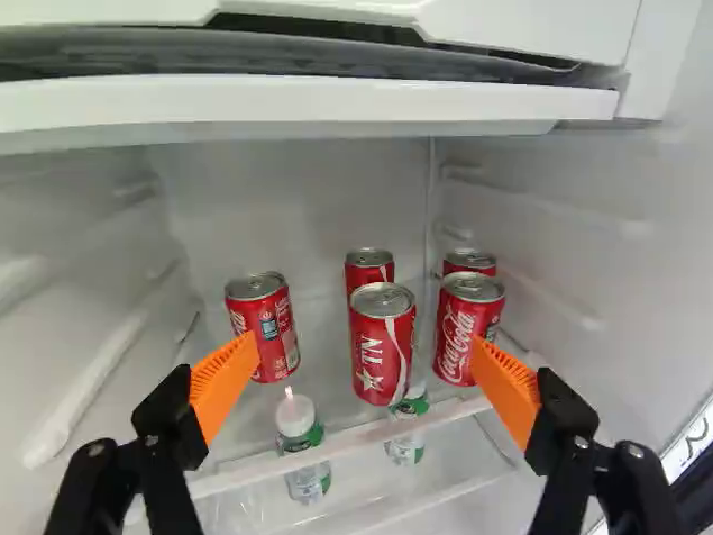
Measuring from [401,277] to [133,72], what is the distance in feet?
1.356

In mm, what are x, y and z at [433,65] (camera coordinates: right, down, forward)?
(36, -93, 126)

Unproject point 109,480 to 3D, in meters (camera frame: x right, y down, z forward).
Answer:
(-0.090, 0.078, 0.094)

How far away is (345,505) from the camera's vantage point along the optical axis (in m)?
0.322

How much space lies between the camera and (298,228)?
40.2cm

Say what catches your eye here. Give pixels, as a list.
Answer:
- shelf (354, 441)

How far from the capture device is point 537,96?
13.8cm

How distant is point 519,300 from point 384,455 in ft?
0.910

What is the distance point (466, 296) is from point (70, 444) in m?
0.289

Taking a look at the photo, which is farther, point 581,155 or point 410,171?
point 410,171

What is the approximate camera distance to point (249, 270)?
1.324 feet

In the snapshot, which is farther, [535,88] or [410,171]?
[410,171]

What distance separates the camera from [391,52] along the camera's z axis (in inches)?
4.60

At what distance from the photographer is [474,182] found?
0.343 metres

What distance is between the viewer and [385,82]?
119 millimetres

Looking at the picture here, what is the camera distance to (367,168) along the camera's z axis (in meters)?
0.397

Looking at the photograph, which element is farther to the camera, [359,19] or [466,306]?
[466,306]

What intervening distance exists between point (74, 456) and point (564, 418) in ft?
0.615
